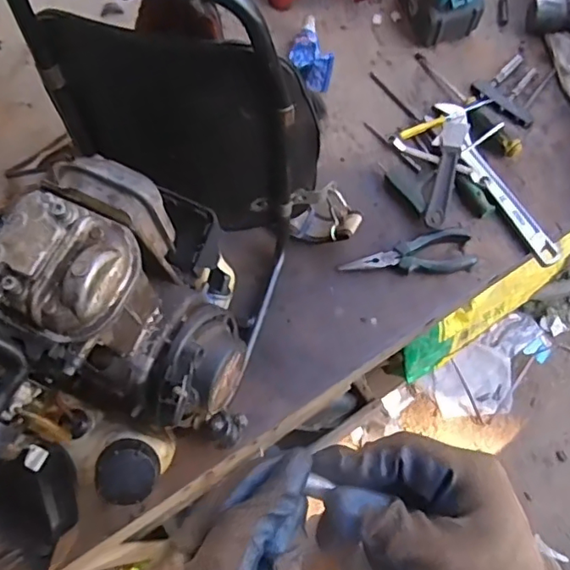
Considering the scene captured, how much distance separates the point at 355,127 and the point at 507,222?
227 mm

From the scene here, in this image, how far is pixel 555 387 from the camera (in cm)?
142.9

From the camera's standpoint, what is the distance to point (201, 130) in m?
0.523

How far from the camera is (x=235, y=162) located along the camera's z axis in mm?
545

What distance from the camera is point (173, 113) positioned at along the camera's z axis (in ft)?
1.689

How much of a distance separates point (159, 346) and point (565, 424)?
4.335 feet

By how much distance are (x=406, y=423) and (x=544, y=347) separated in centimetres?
43.4

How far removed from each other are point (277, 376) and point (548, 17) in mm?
584

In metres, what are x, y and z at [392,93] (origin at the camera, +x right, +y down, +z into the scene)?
(0.142, -0.242, 0.764)

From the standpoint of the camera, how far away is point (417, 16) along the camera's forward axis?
2.579 feet

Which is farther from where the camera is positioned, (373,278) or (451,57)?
(451,57)

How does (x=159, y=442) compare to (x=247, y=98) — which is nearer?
(x=159, y=442)

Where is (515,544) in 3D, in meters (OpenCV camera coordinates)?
(0.110, 0.124, 0.247)

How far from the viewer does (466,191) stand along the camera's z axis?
690mm

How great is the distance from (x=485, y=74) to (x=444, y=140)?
0.445 feet

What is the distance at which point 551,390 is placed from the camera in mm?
1424

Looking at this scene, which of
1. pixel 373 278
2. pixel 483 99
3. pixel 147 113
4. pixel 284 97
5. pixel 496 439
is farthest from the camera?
pixel 496 439

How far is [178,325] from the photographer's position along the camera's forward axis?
1.362 feet

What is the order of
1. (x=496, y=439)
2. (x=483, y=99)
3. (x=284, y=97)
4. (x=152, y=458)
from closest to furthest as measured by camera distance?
(x=152, y=458)
(x=284, y=97)
(x=483, y=99)
(x=496, y=439)

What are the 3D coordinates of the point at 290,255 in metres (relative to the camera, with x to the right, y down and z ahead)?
(0.007, -0.030, 0.665)

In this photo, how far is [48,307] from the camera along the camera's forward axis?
32.8cm

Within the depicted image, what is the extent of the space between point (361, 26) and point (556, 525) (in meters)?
1.210

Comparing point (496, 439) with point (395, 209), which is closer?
point (395, 209)
